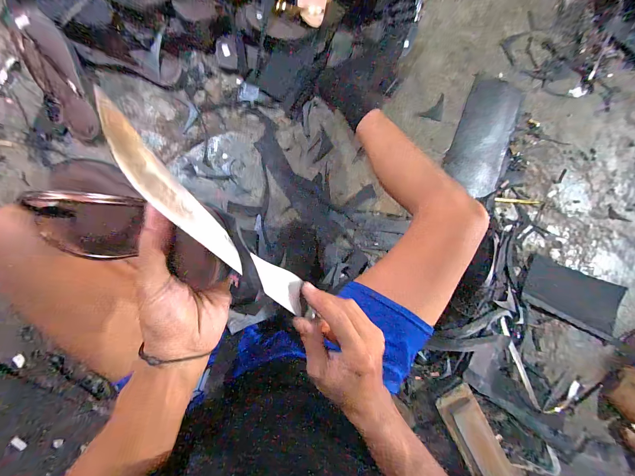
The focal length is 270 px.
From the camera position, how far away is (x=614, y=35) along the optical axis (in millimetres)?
649

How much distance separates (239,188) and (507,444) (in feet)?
2.938

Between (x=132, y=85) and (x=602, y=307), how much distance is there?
1.283 metres

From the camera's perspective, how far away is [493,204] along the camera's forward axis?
0.668 meters

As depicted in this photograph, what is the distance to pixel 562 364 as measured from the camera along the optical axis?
0.693 metres

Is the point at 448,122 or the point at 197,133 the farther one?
the point at 448,122

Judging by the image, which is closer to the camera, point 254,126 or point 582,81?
point 254,126

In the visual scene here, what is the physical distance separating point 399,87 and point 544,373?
812mm

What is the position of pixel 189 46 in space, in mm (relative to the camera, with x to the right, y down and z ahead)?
(-276, -412, 577)

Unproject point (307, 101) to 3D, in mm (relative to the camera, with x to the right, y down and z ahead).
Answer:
(-23, -315, 614)

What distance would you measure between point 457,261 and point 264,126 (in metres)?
0.476

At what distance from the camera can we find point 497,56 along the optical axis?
25.98 inches

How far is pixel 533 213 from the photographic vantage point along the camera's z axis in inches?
27.13

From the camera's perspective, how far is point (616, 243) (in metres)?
0.719

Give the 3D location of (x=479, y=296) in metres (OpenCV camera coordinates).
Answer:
(0.364, 0.130, 0.598)

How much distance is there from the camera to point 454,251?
1.406ft

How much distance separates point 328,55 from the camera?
2.030 feet

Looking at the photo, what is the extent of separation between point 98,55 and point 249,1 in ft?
1.064

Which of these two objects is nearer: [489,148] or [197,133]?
[197,133]

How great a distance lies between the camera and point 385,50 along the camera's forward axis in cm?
61.0

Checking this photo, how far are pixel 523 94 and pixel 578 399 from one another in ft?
2.557
